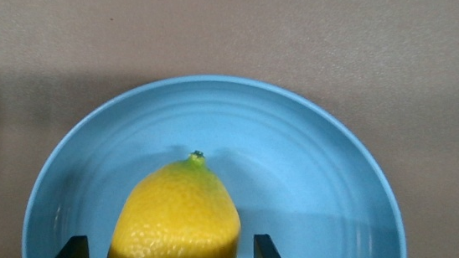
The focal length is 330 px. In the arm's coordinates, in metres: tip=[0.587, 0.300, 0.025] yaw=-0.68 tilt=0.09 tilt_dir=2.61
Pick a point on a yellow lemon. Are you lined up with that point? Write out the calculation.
Yellow lemon: at (173, 241)
Spot straight below the gripper: (171, 243)
Offset right in the picture ~ 0.007 m
Offset up in the picture ~ 0.017 m
Picture right, in the arm's axes = (cos(yaw), sin(yaw)) = (cos(-0.68), sin(-0.68)) = (0.778, -0.629)
Picture up, in the arm's axes = (-sin(yaw), cos(yaw)) = (0.629, 0.778)
Move = offset right * picture right + offset up * picture up = 0.007 * (0.778, -0.629) + 0.017 * (0.629, 0.778) = (0.016, 0.009) m
Target = tip + move = (0.587, 0.300) + (0.016, 0.009) = (0.603, 0.309) m
Distance to move = sqrt(0.016**2 + 0.009**2) = 0.018 m
Lined up (within 0.02 m)? 0.018 < 0.02, so yes
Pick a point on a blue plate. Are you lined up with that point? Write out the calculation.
Blue plate: at (325, 166)
Spot straight below the gripper: (171, 243)
Offset right in the picture ~ 0.080 m
Offset up in the picture ~ 0.036 m
Picture right, in the arm's axes = (cos(yaw), sin(yaw)) = (cos(-0.68), sin(-0.68)) = (0.778, -0.629)
Picture up, in the arm's axes = (-sin(yaw), cos(yaw)) = (0.629, 0.778)
Move = offset right * picture right + offset up * picture up = 0.080 * (0.778, -0.629) + 0.036 * (0.629, 0.778) = (0.085, -0.022) m
Target = tip + move = (0.587, 0.300) + (0.085, -0.022) = (0.672, 0.278) m
Distance to move = sqrt(0.085**2 + (-0.022)**2) = 0.088 m
Lined up (within 0.02 m)? 0.088 >= 0.02, so no
